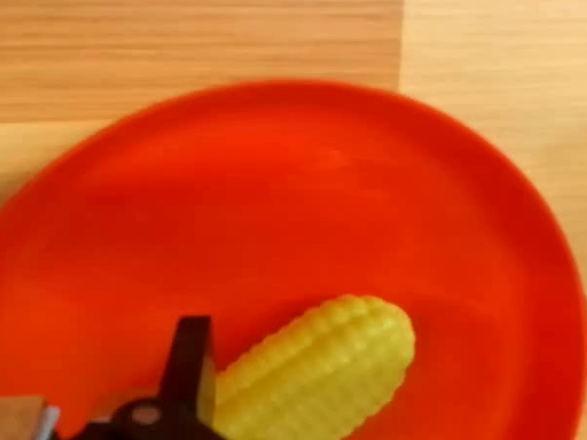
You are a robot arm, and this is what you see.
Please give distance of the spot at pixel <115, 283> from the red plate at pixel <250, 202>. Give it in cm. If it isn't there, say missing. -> 4.3
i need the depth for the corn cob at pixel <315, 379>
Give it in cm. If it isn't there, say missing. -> 19.6
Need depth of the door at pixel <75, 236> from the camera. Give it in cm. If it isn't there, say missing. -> missing
